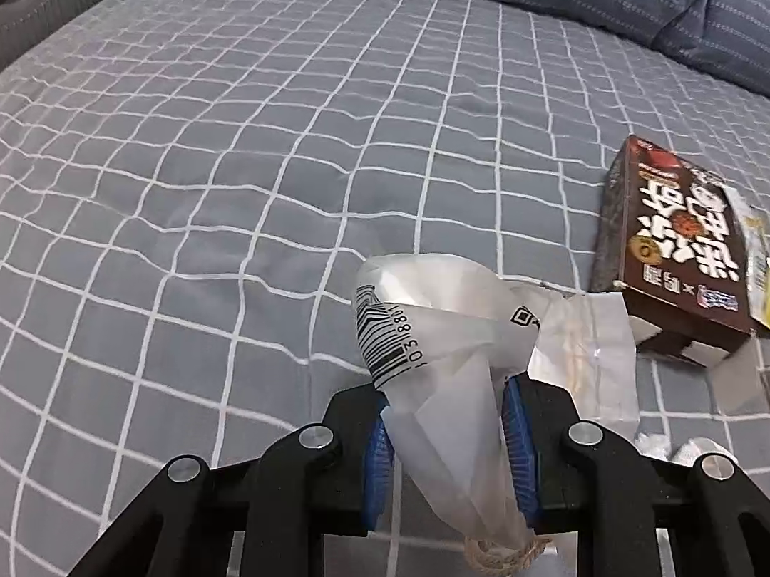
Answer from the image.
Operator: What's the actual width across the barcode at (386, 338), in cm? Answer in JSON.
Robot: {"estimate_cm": 1.3}
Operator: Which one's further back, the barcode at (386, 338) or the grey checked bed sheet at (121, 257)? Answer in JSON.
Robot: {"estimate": "grey checked bed sheet"}
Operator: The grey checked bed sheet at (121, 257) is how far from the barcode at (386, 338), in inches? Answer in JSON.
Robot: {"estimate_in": 8.1}
